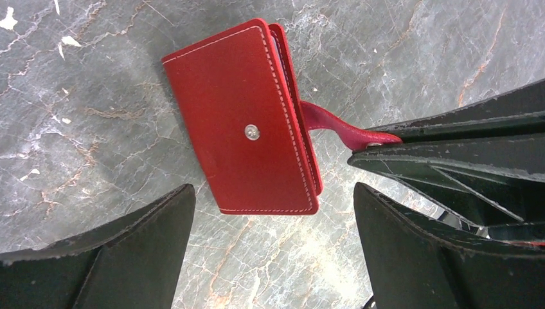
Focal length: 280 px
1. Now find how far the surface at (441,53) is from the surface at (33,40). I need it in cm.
Around 33.1 centimetres.
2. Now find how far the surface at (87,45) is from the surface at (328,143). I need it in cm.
Around 17.7 centimetres.
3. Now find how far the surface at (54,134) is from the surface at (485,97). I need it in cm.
Around 42.3 centimetres.
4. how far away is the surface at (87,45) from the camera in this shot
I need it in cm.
Around 15.0 centimetres.
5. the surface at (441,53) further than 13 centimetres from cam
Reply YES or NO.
YES.
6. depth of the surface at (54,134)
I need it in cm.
Around 15.0 centimetres.
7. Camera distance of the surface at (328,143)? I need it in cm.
Around 23.6 centimetres.
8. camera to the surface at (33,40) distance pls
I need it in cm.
Around 14.0 centimetres.
